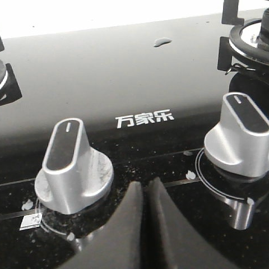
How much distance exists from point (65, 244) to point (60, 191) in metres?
0.034

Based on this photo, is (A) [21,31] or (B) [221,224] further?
(A) [21,31]

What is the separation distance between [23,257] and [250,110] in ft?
0.470

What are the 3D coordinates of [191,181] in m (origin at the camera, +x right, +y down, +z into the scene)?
(0.036, 0.029, 0.171)

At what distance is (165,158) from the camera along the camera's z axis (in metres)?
0.189

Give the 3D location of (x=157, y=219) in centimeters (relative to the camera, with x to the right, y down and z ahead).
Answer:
(0.7, 2.6, 8.5)

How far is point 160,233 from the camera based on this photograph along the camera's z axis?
7.7 cm

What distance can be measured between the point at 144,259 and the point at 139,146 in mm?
113

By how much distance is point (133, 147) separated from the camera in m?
0.203

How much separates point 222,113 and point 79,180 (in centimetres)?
9.2

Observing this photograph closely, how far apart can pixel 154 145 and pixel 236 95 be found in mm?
67

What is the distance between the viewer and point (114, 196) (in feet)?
0.556

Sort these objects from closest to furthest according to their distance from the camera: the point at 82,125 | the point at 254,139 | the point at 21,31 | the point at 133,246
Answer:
the point at 133,246 → the point at 254,139 → the point at 82,125 → the point at 21,31

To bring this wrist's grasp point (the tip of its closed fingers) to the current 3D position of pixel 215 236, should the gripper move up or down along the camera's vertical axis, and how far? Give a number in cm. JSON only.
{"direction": "down", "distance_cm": 2.4}

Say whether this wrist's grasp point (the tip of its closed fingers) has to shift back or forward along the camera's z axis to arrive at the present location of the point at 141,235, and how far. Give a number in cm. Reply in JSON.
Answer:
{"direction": "back", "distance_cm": 3.3}

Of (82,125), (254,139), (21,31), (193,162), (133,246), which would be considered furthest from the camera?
(21,31)

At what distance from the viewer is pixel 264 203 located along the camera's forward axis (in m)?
0.155

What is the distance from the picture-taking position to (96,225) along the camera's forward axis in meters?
0.156

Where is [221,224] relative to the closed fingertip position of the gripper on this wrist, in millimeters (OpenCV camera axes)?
(41, 19, 30)

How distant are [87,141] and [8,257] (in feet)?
0.231

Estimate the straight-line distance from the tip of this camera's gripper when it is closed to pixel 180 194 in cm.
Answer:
5.2

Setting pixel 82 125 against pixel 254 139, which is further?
pixel 82 125

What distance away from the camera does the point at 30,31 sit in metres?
0.533

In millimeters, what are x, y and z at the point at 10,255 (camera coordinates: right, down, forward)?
(-63, 62, 148)

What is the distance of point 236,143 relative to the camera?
148 mm

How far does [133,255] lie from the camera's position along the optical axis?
0.066 metres

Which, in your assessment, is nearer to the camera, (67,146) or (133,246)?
(133,246)
